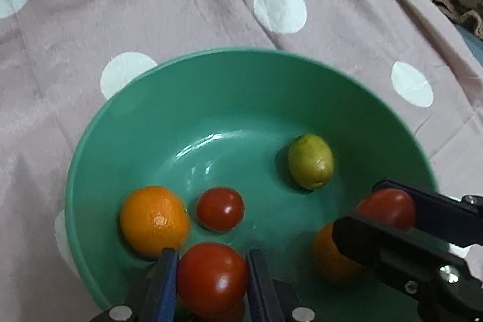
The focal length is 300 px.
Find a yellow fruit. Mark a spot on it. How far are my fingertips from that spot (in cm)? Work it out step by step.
Where the fingertips would meet: pixel (214, 261), depth ≈ 13.1 cm
Yellow fruit: pixel (310, 156), depth ≈ 20.6 cm
Forward = object depth − fingertip depth = 20.6 − 13.1 = 7.5 cm
Right of the fingertips ≈ 6.9 cm
Down from the fingertips ≈ -5.4 cm
Total distance = √(forward² + right² + down²) = √(7.5² + 6.9² + (-5.4)²) = 11.5 cm
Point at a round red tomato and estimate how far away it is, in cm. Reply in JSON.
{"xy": [210, 272], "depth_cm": 10.5}
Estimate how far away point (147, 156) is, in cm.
20.3
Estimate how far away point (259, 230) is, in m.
0.208
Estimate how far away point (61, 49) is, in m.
0.254
